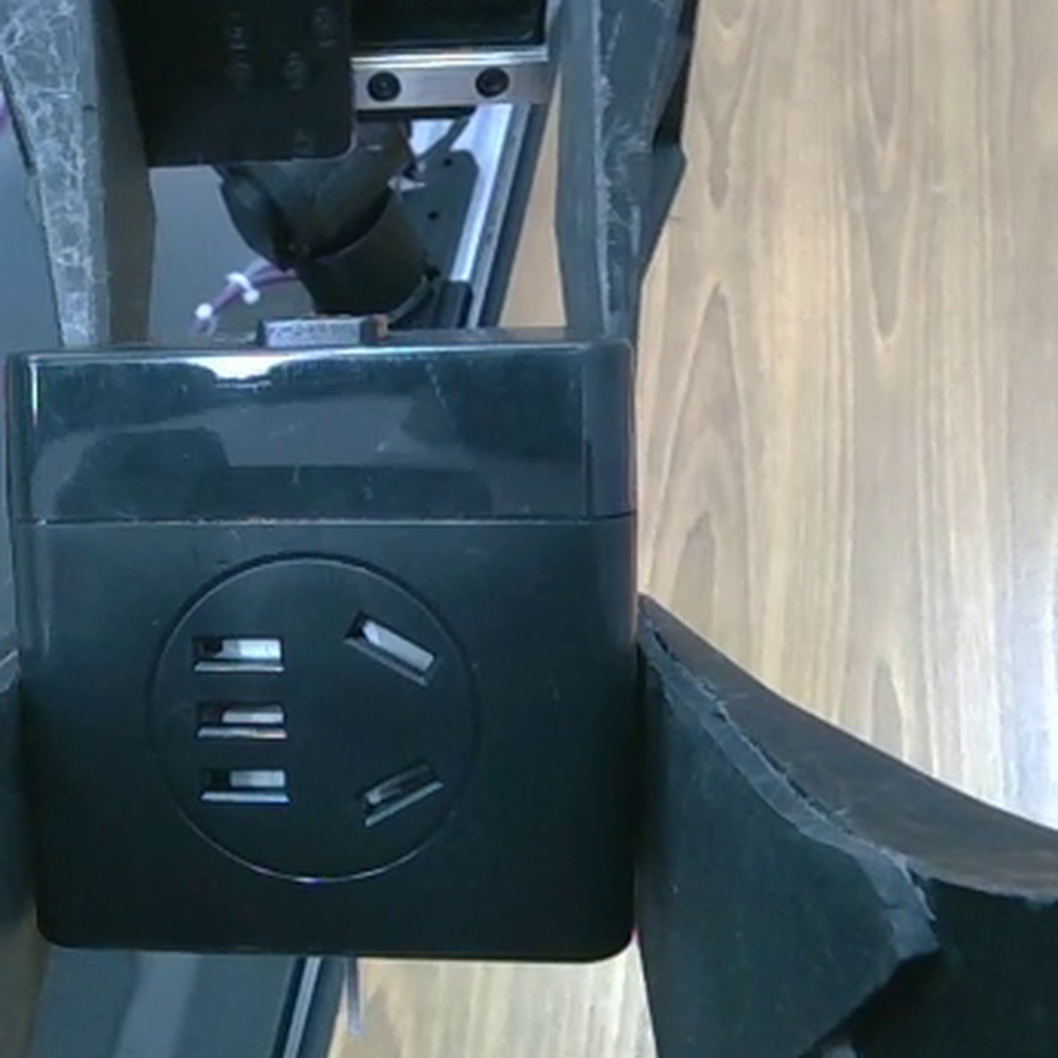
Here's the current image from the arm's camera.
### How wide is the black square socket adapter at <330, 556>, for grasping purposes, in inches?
About 2.3 inches

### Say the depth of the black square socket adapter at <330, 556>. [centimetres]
About 11.1 centimetres

